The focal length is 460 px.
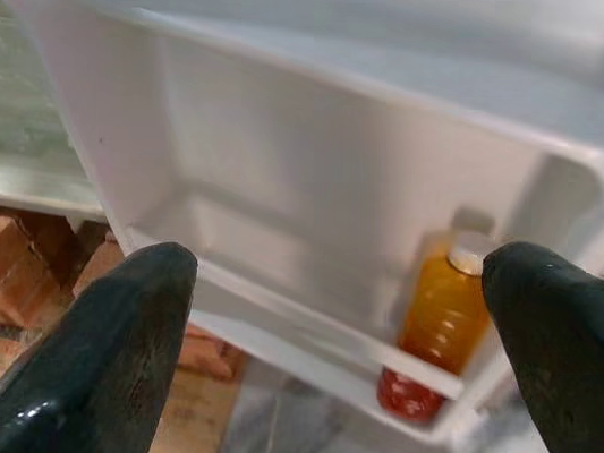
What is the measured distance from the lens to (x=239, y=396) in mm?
736

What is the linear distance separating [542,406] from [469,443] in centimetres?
69.8

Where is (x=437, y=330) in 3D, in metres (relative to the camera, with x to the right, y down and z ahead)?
(0.105, 0.080, 0.350)

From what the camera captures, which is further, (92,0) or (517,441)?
(517,441)

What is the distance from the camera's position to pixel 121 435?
0.216 ft

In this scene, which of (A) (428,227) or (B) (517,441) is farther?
(B) (517,441)

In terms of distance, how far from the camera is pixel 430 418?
0.404m

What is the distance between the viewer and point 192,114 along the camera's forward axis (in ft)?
1.408

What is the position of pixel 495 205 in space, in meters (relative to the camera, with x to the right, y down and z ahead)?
(0.145, -0.016, 0.338)

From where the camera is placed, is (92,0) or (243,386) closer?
(92,0)

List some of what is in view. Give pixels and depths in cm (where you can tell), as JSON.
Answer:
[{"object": "lowest door shelf", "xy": [325, 356]}, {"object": "upright orange bottle", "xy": [441, 315], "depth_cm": 34.2}]

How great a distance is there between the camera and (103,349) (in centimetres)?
6.2

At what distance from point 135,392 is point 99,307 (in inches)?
0.55

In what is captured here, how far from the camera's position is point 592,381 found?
0.065m

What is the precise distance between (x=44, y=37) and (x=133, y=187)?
15.1 centimetres

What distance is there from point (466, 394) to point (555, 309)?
0.996ft

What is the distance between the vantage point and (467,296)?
0.321m

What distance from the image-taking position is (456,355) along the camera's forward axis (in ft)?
1.140
